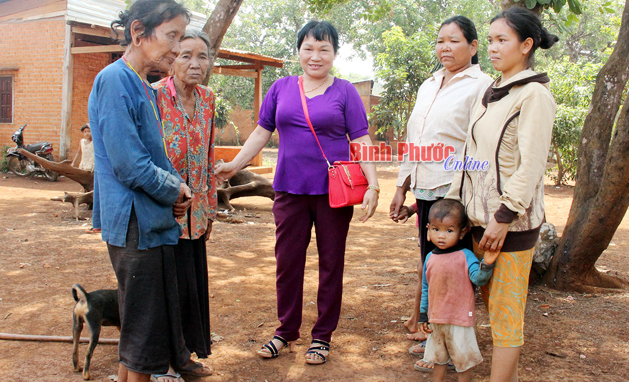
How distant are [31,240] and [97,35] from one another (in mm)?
7289

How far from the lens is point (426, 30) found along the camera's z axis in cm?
2497

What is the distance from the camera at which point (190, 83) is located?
8.67 ft

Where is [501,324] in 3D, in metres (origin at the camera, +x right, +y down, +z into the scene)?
(0.87, 0.62, 2.38)

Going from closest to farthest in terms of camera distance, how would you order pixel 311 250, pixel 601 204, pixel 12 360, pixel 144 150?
pixel 144 150, pixel 12 360, pixel 601 204, pixel 311 250

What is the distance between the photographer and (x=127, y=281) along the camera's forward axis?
2.20 m

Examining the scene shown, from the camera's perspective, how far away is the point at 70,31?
38.3ft

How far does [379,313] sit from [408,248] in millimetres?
2450

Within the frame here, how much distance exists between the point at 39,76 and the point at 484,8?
2083cm

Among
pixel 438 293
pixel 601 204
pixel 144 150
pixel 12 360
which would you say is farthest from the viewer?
pixel 601 204

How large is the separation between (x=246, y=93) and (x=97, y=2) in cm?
1426

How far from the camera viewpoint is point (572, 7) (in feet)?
13.8

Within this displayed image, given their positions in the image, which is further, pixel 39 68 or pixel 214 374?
pixel 39 68

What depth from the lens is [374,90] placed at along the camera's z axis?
32252mm

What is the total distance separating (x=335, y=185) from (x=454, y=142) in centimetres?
69

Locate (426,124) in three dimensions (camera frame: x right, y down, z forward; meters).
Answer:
(0.64, -0.38, 2.88)

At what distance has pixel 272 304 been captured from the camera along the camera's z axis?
405 centimetres

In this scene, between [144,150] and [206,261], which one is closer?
[144,150]

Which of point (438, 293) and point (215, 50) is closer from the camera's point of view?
point (438, 293)

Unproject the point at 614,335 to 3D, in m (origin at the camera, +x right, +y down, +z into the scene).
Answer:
(1.98, 0.95, 3.37)

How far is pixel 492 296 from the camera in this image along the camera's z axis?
2405mm

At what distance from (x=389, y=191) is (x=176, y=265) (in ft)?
30.8

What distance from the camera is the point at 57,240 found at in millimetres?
6097
